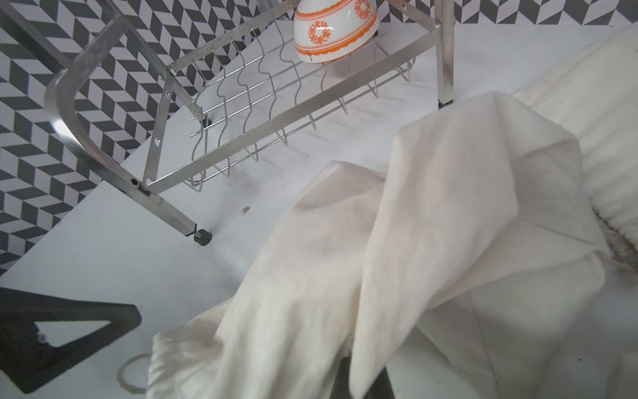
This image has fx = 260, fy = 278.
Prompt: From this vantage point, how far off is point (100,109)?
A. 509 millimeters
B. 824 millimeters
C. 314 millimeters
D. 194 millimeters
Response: A

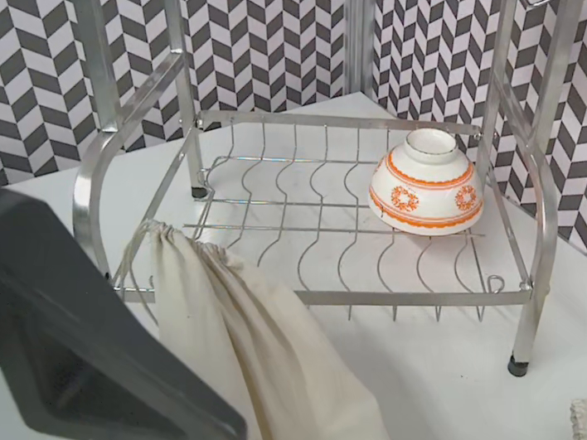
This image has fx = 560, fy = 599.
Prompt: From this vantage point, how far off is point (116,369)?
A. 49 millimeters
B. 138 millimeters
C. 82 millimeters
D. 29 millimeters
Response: B

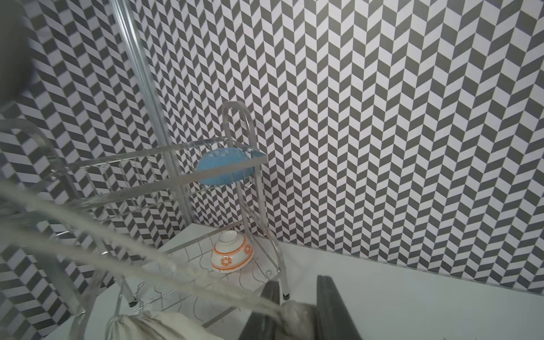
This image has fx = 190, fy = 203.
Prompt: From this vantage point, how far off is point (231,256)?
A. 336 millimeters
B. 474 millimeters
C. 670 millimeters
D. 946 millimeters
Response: B

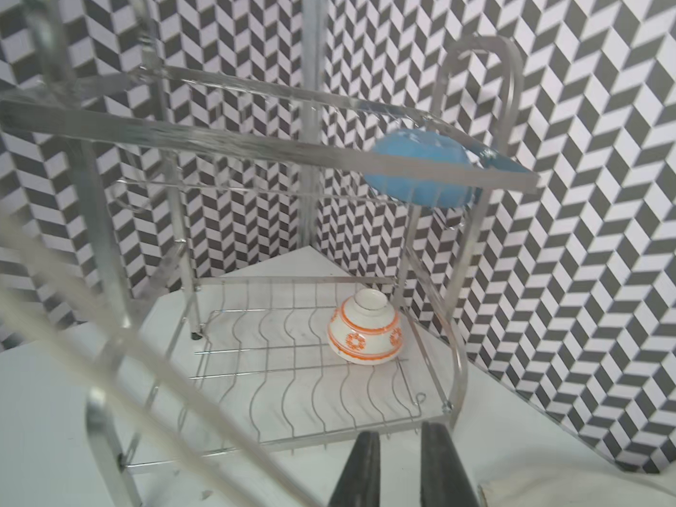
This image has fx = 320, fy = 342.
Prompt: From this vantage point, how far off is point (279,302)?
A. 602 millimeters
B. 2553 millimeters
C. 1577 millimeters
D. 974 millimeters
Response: A

